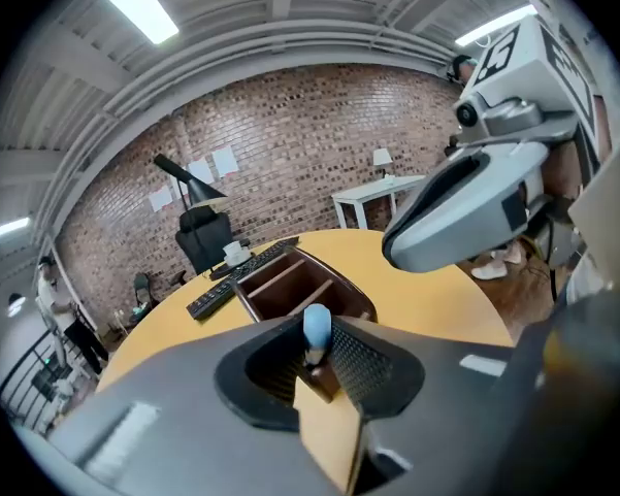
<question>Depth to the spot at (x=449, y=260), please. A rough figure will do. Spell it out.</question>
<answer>seven centimetres</answer>
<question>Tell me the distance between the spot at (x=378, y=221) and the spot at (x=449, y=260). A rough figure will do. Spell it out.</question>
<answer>two hundred five centimetres</answer>
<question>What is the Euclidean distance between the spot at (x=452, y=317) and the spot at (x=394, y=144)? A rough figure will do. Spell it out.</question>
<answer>two hundred thirty centimetres</answer>
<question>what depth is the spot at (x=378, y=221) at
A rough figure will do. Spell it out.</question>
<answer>one hundred ninety-one centimetres</answer>
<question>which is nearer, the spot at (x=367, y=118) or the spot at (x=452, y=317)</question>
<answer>the spot at (x=452, y=317)</answer>
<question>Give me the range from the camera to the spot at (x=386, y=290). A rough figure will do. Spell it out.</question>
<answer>twenty-five centimetres</answer>
